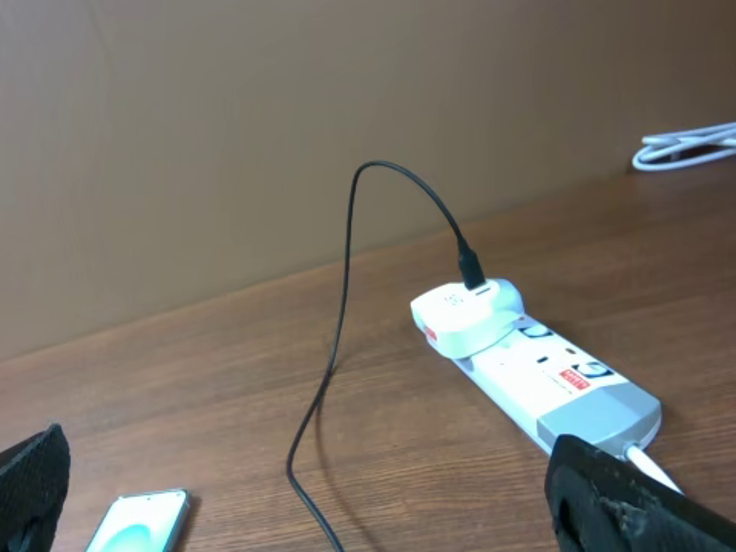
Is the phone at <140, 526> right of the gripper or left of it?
Left
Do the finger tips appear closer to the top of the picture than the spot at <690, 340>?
No
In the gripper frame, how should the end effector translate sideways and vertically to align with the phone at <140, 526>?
11.7 centimeters to the left, 23.0 centimeters down
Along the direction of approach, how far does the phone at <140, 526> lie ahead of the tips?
About 16.7 centimeters
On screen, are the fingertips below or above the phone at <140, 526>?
Above
